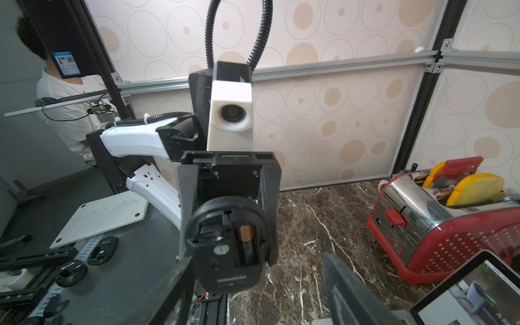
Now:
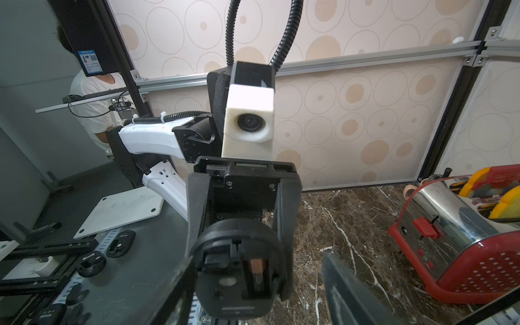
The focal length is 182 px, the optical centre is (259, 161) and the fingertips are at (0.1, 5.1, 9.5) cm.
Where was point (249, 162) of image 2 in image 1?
[232, 153]
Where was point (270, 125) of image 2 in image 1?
[250, 115]
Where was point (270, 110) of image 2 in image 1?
[249, 101]
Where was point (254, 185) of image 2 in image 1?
[239, 174]
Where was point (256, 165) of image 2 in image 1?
[239, 155]
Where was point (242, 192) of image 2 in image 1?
[228, 181]
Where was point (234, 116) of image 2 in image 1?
[218, 107]
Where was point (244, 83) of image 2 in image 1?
[225, 79]
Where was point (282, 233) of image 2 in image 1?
[266, 209]
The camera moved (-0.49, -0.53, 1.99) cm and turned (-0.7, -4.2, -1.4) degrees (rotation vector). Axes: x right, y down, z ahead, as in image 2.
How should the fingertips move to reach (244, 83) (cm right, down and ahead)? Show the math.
In image 1: (225, 79)
Lens distortion: small
Corrected for the turn = (225, 79) rotated by (0.7, 4.2, 1.4) degrees = (241, 77)
Disparity in y = 77 - 83 = -6 px, too small to triangulate
Depth by eye: about 11.8 cm
Right of the camera: about -0.9 cm
Down from the camera: about -4.7 cm
Offset = (right, down, depth) - fingertips = (-0.9, -4.7, 11.8) - (0.1, 5.1, 9.5) = (-1.0, -9.8, 2.3) cm
Would the fingertips close on that exact spot? no
